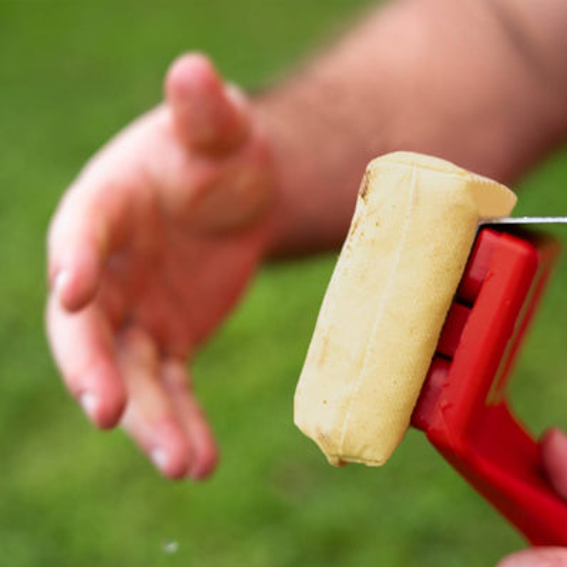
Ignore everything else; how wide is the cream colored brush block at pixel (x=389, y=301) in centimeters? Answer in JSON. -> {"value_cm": 3.5}
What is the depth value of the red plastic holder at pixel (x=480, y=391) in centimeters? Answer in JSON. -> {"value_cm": 43.7}
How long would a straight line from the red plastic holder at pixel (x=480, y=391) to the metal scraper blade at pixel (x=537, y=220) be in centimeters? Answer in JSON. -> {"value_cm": 5.5}
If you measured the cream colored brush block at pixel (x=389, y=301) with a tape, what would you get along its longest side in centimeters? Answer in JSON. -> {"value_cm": 9.6}
